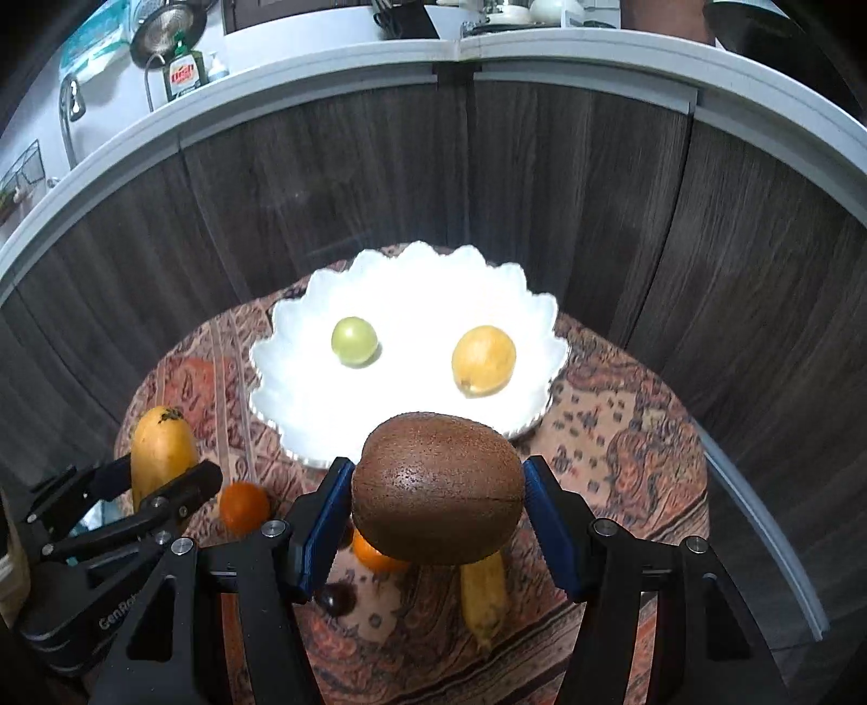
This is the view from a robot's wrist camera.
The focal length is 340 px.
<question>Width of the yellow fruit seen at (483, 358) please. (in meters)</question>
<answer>approximately 0.054 meters</answer>
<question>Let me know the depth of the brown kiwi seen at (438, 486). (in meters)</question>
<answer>approximately 0.095 meters</answer>
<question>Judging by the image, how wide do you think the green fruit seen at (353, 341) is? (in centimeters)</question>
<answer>approximately 4.4 centimeters</answer>
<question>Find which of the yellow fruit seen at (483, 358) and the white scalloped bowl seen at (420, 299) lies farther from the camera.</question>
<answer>the white scalloped bowl</answer>
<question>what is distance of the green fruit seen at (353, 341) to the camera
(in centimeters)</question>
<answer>approximately 31.1 centimeters</answer>
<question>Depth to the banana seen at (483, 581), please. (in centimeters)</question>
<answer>approximately 18.5 centimeters</answer>
